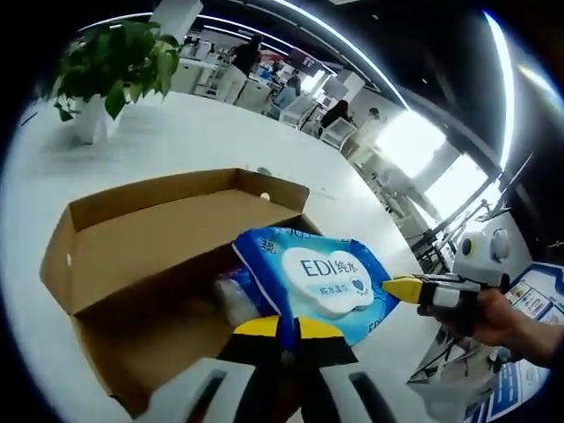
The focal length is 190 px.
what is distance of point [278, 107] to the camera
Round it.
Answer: approx. 90 inches
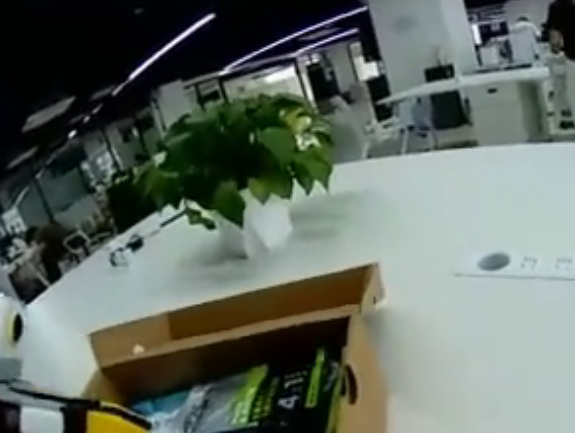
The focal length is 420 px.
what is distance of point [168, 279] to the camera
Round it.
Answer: approx. 34 inches
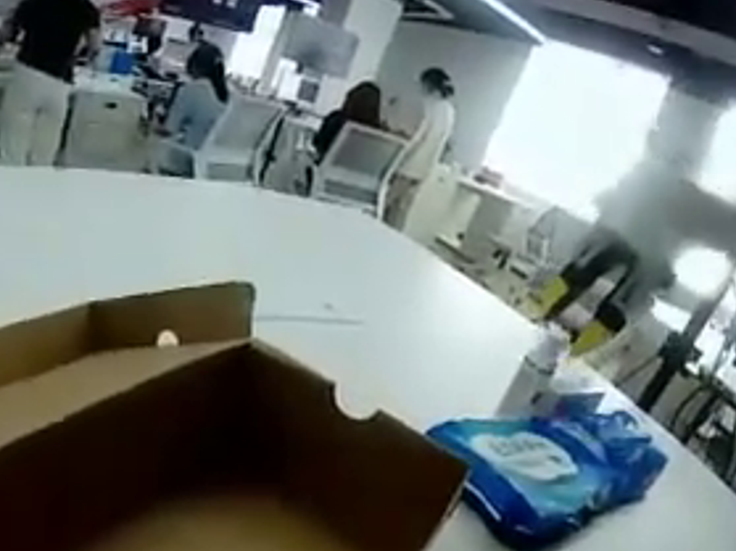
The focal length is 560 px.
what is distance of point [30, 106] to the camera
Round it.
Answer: approx. 86 inches
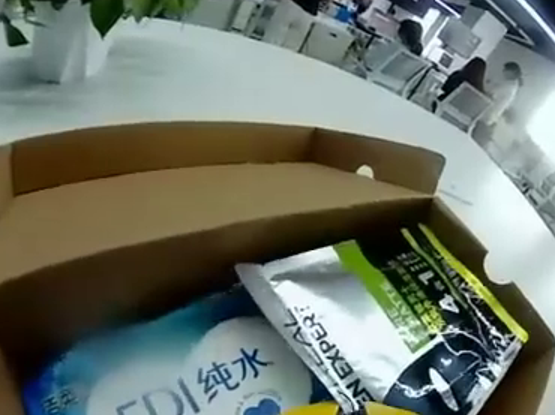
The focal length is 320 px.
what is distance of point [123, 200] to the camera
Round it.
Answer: approx. 6 inches
